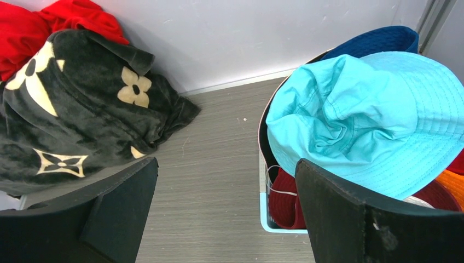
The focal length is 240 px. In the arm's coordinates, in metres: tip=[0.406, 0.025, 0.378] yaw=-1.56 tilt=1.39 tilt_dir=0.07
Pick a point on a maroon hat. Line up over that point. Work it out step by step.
Maroon hat: at (284, 200)
Where the gripper would land: (282, 225)
Gap right in the picture ≈ 0.006 m
Gap up in the picture ≈ 0.045 m
Picture right, in the arm's axes = (cos(yaw), sin(yaw)) = (cos(-1.56), sin(-1.56)) = (0.011, -1.000)
Picture up, in the arm's axes = (-sin(yaw), cos(yaw)) = (1.000, 0.011)
Move = gap right * picture right + gap up * picture up = 0.006 * (0.011, -1.000) + 0.045 * (1.000, 0.011) = (0.045, -0.006) m
New position = tip + move = (0.406, 0.025) + (0.045, -0.006) = (0.451, 0.019) m
Distance to move = sqrt(0.045^2 + (-0.006)^2) = 0.045 m
Lined up already (within 0.02 m)? 0.045 >= 0.02, so no
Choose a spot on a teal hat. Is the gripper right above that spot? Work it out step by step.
Teal hat: at (361, 118)
Where the gripper would land: (282, 225)
Gap right in the picture ≈ 0.131 m
Gap up in the picture ≈ 0.115 m
Picture right, in the arm's axes = (cos(yaw), sin(yaw)) = (cos(-1.56), sin(-1.56)) = (0.011, -1.000)
Picture up, in the arm's axes = (-sin(yaw), cos(yaw)) = (1.000, 0.011)
Move = gap right * picture right + gap up * picture up = 0.131 * (0.011, -1.000) + 0.115 * (1.000, 0.011) = (0.116, -0.130) m
New position = tip + move = (0.406, 0.025) + (0.116, -0.130) = (0.522, -0.105) m
Distance to move = sqrt(0.116^2 + (-0.130)^2) = 0.174 m
Lined up (within 0.02 m)? 0.174 >= 0.02, so no
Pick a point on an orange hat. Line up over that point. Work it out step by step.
Orange hat: at (451, 183)
Where the gripper would land: (282, 225)
Gap right in the picture ≈ 0.210 m
Gap up in the picture ≈ 0.027 m
Picture right, in the arm's axes = (cos(yaw), sin(yaw)) = (cos(-1.56), sin(-1.56)) = (0.011, -1.000)
Picture up, in the arm's axes = (-sin(yaw), cos(yaw)) = (1.000, 0.011)
Move = gap right * picture right + gap up * picture up = 0.210 * (0.011, -1.000) + 0.027 * (1.000, 0.011) = (0.029, -0.210) m
New position = tip + move = (0.406, 0.025) + (0.029, -0.210) = (0.435, -0.185) m
Distance to move = sqrt(0.029^2 + (-0.210)^2) = 0.212 m
Lined up already (within 0.02 m)? 0.212 >= 0.02, so no
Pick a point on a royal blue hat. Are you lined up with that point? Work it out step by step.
Royal blue hat: at (377, 41)
Where the gripper would land: (282, 225)
Gap right in the picture ≈ 0.189 m
Gap up in the picture ≈ 0.247 m
Picture right, in the arm's axes = (cos(yaw), sin(yaw)) = (cos(-1.56), sin(-1.56)) = (0.011, -1.000)
Picture up, in the arm's axes = (-sin(yaw), cos(yaw)) = (1.000, 0.011)
Move = gap right * picture right + gap up * picture up = 0.189 * (0.011, -1.000) + 0.247 * (1.000, 0.011) = (0.249, -0.186) m
New position = tip + move = (0.406, 0.025) + (0.249, -0.186) = (0.655, -0.161) m
Distance to move = sqrt(0.249^2 + (-0.186)^2) = 0.311 m
Lined up (within 0.02 m)? 0.311 >= 0.02, so no
